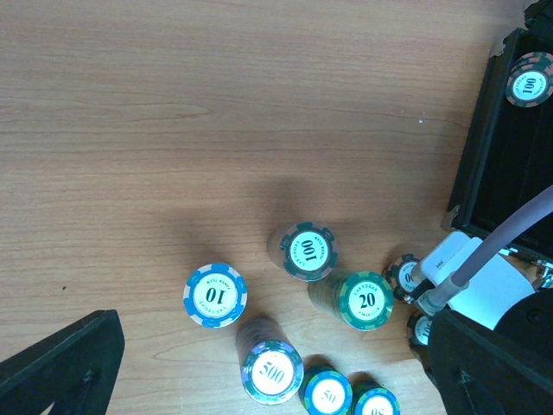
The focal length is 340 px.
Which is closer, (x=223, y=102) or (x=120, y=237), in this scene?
(x=120, y=237)

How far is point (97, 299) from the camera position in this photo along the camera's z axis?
10.33 inches

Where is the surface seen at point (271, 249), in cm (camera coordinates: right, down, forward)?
(-0.1, 3.1, 26.2)

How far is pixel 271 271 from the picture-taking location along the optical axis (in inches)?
11.30

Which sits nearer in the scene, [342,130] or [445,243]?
[445,243]

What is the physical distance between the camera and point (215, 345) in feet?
0.895

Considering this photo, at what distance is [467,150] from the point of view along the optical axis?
32.3 cm

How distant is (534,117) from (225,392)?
0.387 meters

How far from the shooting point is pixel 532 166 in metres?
0.324

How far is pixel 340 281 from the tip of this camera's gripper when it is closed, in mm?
147

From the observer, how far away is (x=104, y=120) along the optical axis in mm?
279

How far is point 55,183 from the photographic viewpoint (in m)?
0.267

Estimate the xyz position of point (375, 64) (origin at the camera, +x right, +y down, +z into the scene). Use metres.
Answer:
(0.099, -0.140, 0.324)

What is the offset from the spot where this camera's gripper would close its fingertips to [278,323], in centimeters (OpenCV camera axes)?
(0.4, 6.1, 18.8)

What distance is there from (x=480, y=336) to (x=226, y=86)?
0.277 meters

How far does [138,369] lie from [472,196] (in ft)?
1.016

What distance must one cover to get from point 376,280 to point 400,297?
74mm

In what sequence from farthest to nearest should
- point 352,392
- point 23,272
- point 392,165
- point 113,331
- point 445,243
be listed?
point 392,165
point 352,392
point 23,272
point 445,243
point 113,331

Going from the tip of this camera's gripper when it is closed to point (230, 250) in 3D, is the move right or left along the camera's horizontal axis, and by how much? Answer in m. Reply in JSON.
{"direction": "left", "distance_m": 0.037}

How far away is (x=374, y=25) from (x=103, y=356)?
0.356 metres

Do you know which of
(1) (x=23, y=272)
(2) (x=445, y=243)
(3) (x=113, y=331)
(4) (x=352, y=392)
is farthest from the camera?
(4) (x=352, y=392)

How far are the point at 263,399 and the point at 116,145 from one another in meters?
0.222

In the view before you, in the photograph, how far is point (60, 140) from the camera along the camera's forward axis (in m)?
0.271

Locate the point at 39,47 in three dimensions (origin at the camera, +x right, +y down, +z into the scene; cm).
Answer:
(-19.3, -13.3, 27.6)

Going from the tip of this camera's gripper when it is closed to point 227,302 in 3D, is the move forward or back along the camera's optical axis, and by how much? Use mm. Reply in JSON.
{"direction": "forward", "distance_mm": 117}

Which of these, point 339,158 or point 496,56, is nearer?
point 339,158

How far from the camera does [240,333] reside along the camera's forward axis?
0.266 meters
